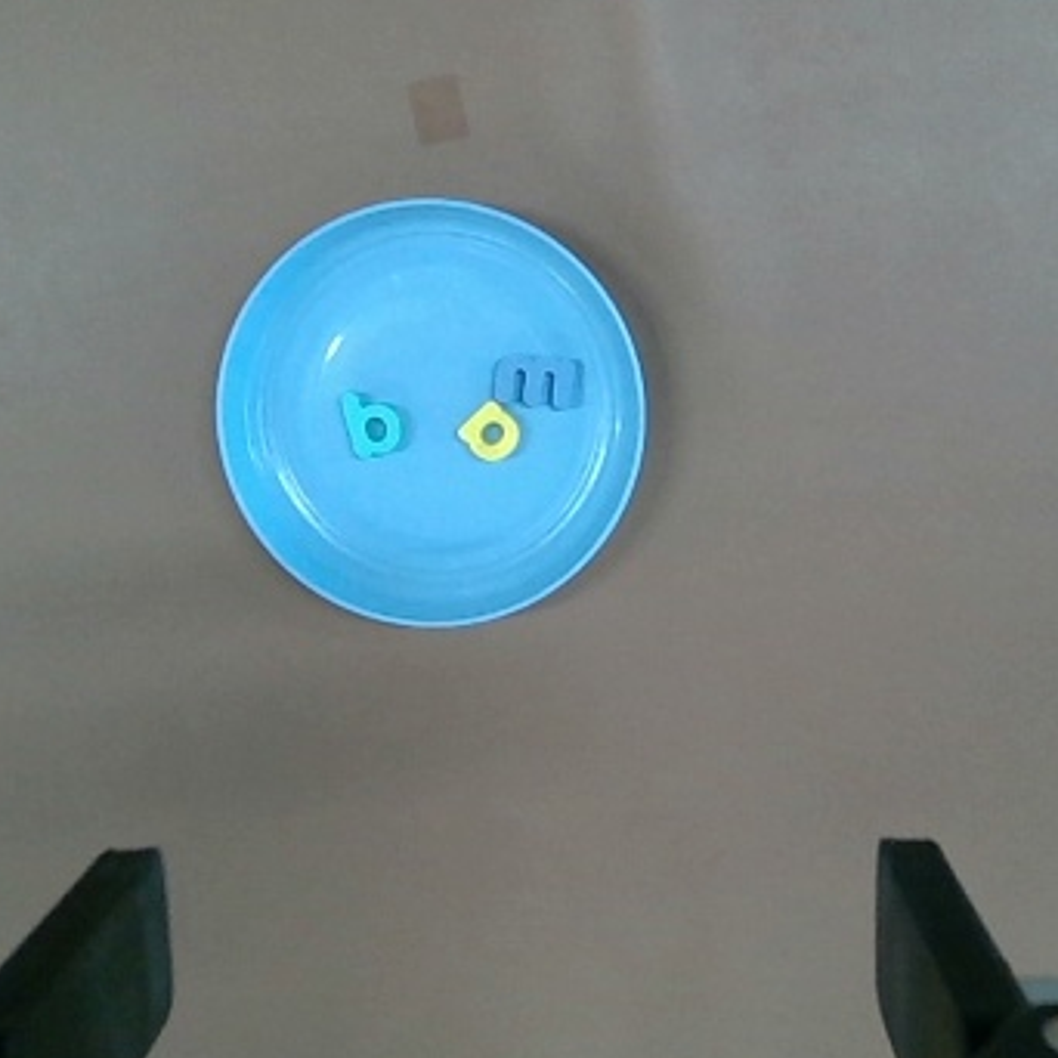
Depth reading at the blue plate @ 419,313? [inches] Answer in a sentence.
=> From the lens, the blue plate @ 419,313 is about 22.3 in away.
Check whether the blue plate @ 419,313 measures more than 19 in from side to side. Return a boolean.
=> False
